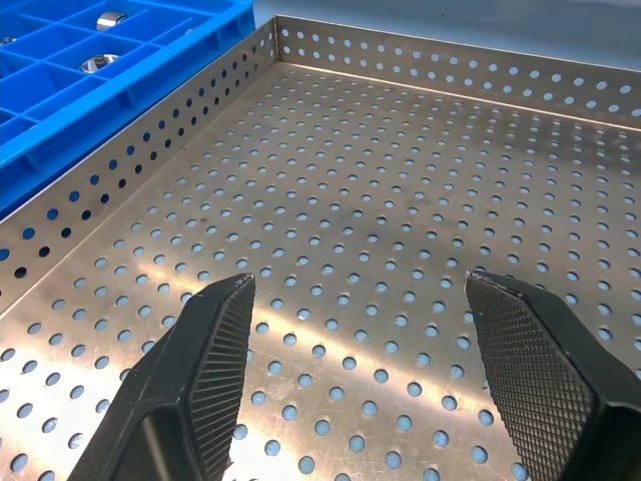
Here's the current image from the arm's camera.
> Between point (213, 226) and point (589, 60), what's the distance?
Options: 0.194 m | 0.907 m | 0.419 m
0.419 m
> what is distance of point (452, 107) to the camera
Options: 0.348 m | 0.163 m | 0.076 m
0.348 m
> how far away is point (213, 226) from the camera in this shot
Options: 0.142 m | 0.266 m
0.266 m
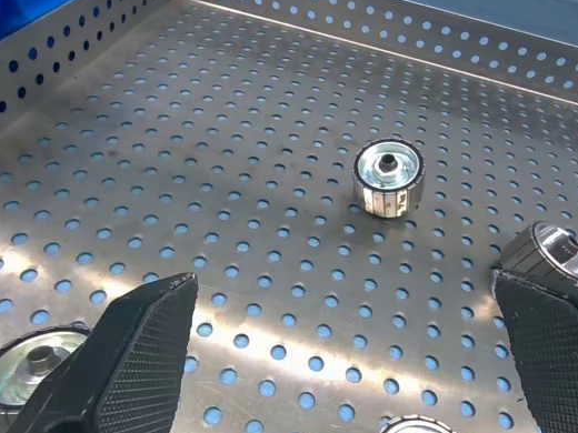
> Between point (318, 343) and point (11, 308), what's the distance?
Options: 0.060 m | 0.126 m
0.126 m
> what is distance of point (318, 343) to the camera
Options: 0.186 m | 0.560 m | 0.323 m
0.186 m
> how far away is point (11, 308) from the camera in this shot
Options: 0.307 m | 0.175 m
0.175 m
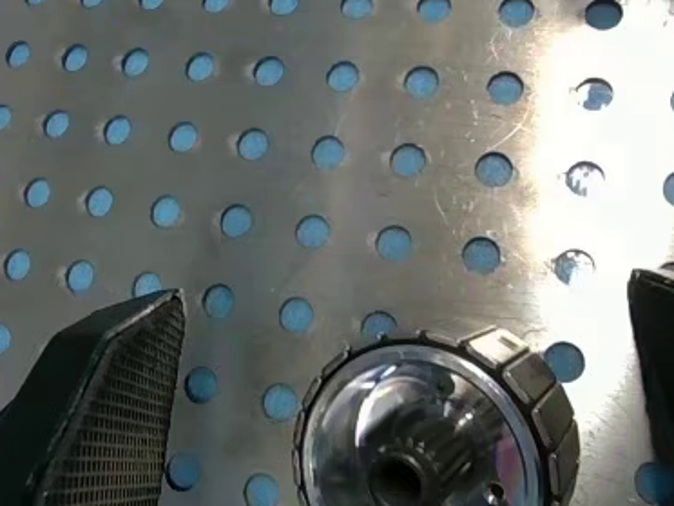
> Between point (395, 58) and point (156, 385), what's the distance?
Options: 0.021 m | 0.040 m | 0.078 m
0.078 m
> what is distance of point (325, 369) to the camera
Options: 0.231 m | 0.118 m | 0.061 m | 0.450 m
0.118 m
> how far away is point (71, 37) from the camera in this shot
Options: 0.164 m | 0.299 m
0.164 m
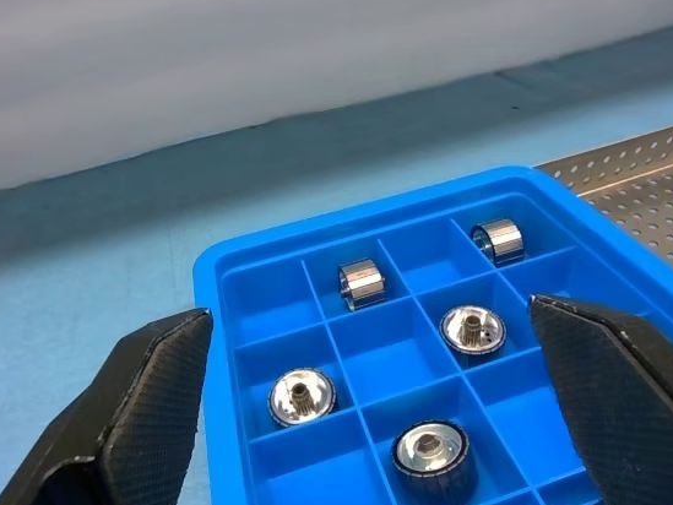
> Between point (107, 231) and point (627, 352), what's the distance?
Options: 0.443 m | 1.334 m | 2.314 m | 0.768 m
0.443 m
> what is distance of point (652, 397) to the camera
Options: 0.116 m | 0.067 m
0.067 m
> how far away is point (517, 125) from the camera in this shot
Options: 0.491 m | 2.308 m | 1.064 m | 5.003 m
0.491 m
